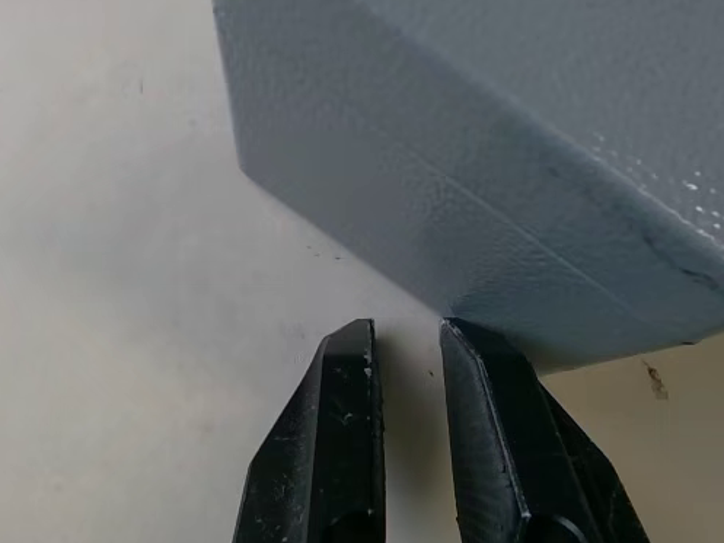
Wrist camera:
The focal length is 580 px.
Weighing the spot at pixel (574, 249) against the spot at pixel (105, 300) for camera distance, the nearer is the spot at pixel (574, 249).
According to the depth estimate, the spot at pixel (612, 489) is 6 cm from the camera.
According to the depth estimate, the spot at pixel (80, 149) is 11 cm from the camera.
